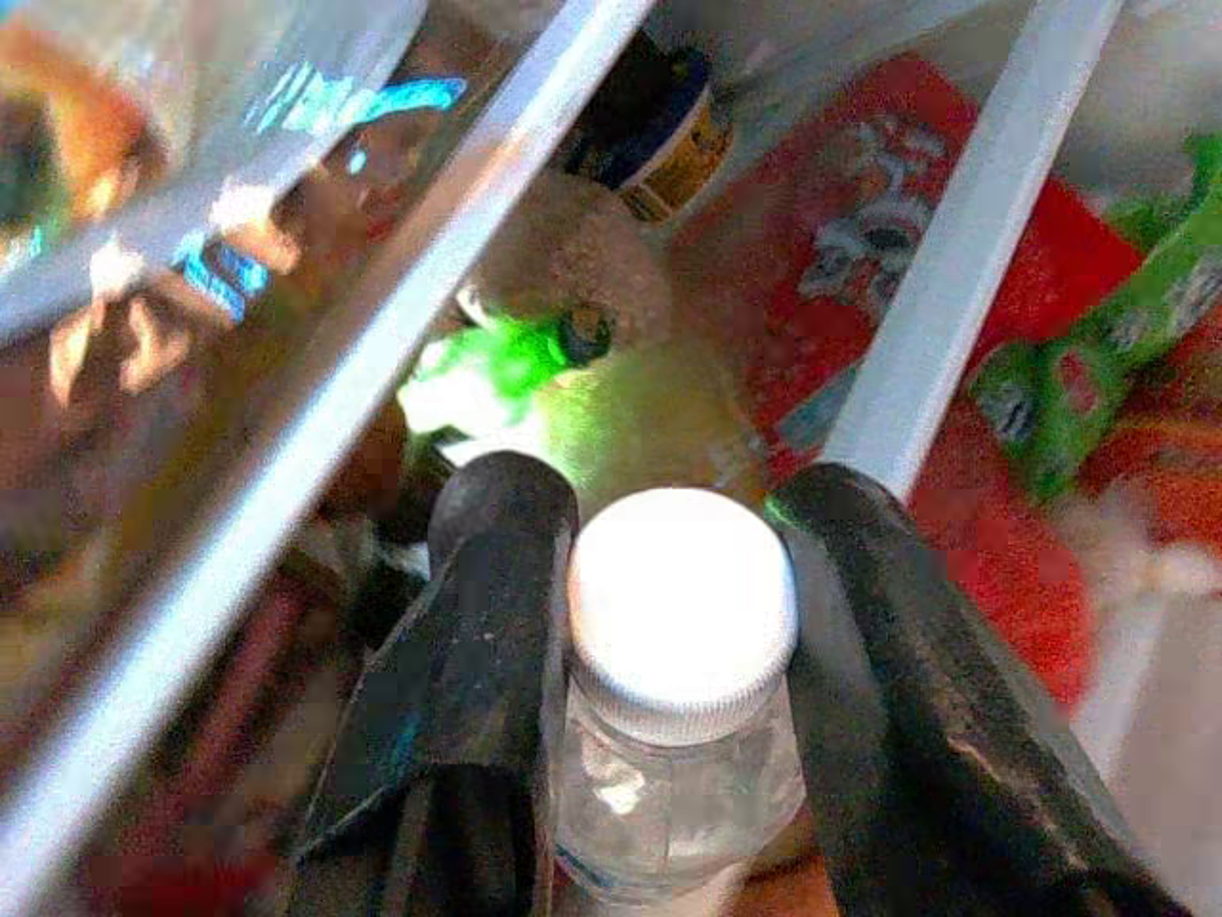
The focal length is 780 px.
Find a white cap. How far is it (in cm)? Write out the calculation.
Position in the image: (680, 577)
Edges: (682, 490), (682, 744)
Apparent span = 744 - 490 = 254 px
True span ≈ 2.9 cm
Distance = focal length * true span / apparent span = 780 * 2.9 / 254 = 8.9 cm
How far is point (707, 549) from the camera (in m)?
0.09
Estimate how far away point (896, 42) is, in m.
0.42
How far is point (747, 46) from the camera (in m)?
0.48
